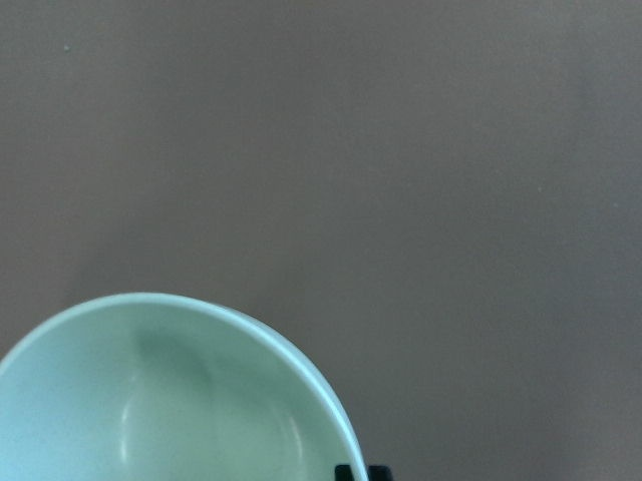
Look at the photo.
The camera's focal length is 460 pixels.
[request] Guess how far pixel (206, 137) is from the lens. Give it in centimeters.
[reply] 22.3
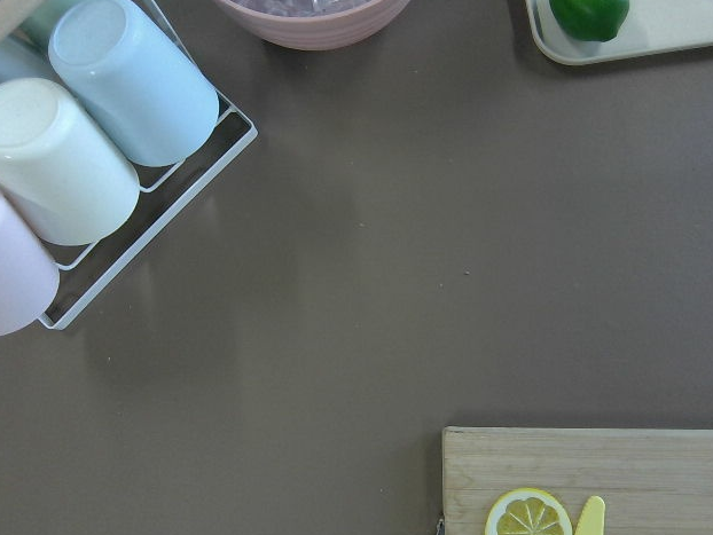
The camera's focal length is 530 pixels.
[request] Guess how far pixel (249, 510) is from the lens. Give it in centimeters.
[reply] 39.1
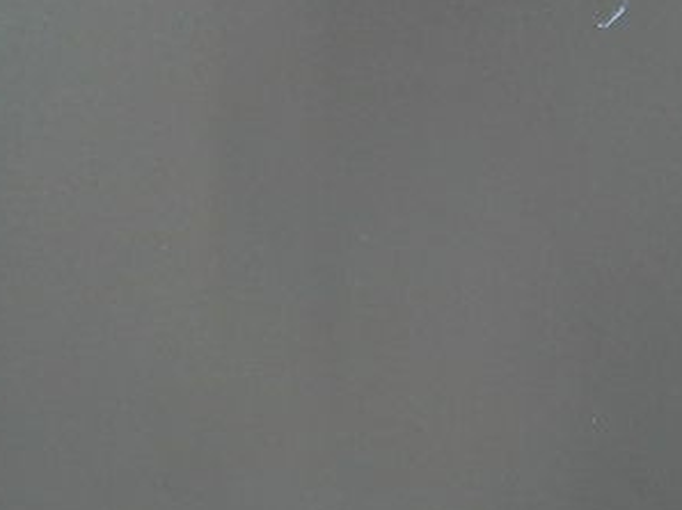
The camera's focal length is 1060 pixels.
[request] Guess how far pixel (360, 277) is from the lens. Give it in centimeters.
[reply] 33.0
